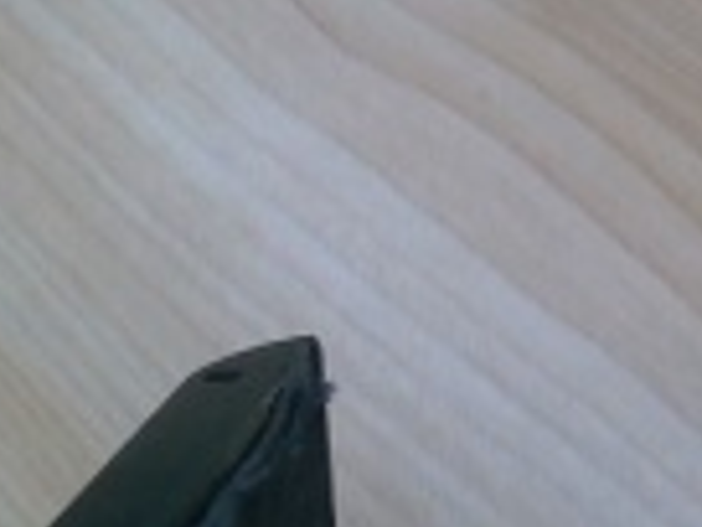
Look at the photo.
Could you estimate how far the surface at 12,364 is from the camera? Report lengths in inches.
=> ~6.3 inches
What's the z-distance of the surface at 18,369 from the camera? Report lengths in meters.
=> ~0.160 meters
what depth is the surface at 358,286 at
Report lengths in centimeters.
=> ~17.0 centimeters
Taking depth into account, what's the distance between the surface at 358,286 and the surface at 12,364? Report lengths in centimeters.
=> ~4.7 centimeters
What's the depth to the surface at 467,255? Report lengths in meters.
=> ~0.174 meters
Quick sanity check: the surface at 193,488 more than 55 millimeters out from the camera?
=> Yes
